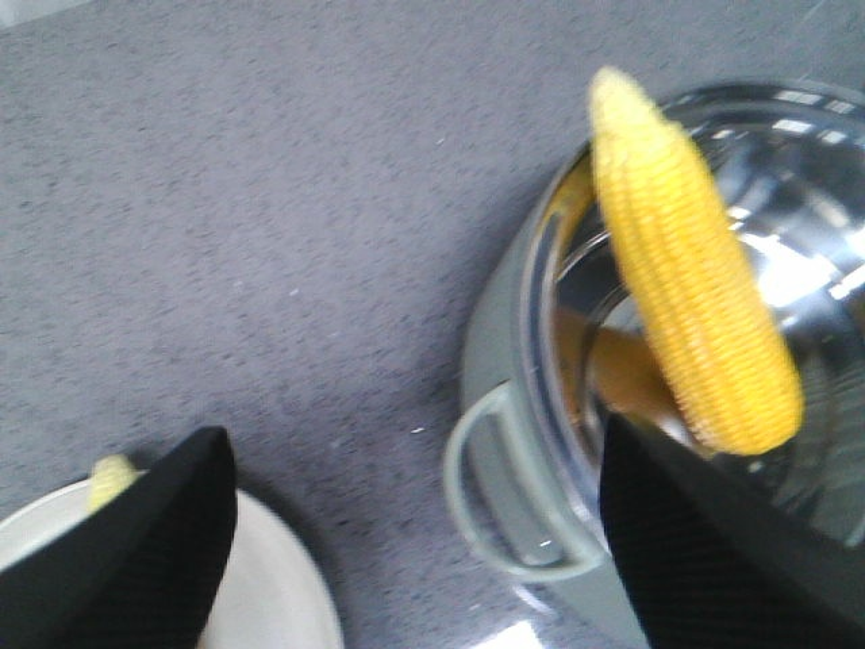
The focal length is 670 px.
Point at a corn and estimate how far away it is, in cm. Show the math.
Location: (725, 361)
Edges: (627, 285), (735, 238)
Size in the image = sqrt((735 - 627)^2 + (285 - 238)^2) = 118 px
Real size ≈ 5.0 cm
Distance = focal length * real size / size in the image = 670 * 5.0 / 118 = 28.4 cm
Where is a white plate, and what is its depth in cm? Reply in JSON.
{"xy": [272, 605], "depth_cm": 32.7}
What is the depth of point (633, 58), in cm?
49.2
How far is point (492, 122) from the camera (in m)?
0.452
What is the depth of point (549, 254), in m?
0.272
